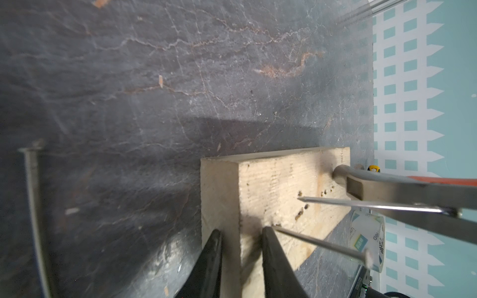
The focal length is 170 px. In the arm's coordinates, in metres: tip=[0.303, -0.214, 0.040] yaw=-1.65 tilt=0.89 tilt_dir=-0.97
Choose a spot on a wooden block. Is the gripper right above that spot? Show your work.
Wooden block: at (252, 185)
Going straight down, the gripper lands at: (240, 238)
Gap right in the image ≈ 0.000 m
Gap up in the image ≈ 0.030 m
Image right, in the arm's axes = (cos(yaw), sin(yaw)) = (cos(-1.65), sin(-1.65)) = (-0.079, -0.997)
Image up, in the arm's axes = (-sin(yaw), cos(yaw)) = (0.997, -0.079)
Move = gap right · image right + gap up · image up = 0.000 · (-0.079, -0.997) + 0.030 · (0.997, -0.079) = (0.030, -0.002) m
Target = tip + move = (0.303, -0.214) + (0.030, -0.002) = (0.333, -0.216) m
Distance to move = √(0.030² + (-0.002)²) = 0.030 m
Lined up (within 0.02 m)? 0.030 ≥ 0.02, so no
